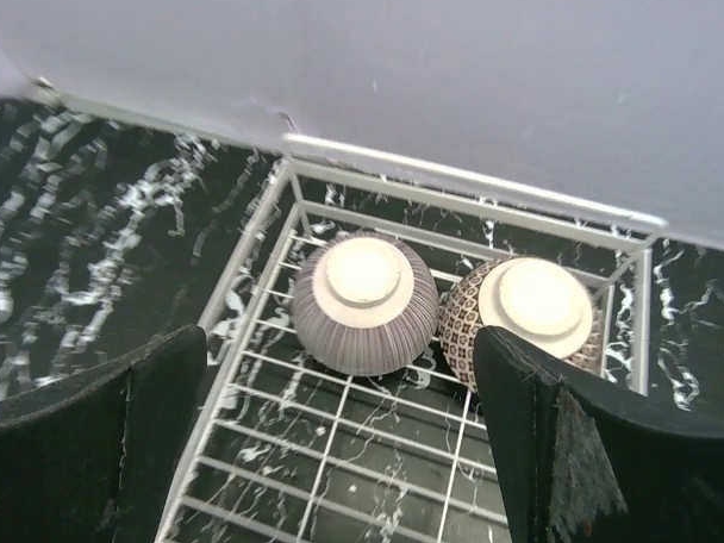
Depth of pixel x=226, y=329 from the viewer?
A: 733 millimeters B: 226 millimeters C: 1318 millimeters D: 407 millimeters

D: 407 millimeters

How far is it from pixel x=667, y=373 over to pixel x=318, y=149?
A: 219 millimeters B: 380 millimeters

B: 380 millimeters

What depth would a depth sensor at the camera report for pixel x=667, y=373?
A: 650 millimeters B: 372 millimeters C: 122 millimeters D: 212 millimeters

B: 372 millimeters

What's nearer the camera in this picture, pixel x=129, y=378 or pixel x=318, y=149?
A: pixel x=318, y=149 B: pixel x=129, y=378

B: pixel x=129, y=378

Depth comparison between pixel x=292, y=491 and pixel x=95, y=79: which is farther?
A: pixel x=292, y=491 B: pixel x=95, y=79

B: pixel x=95, y=79

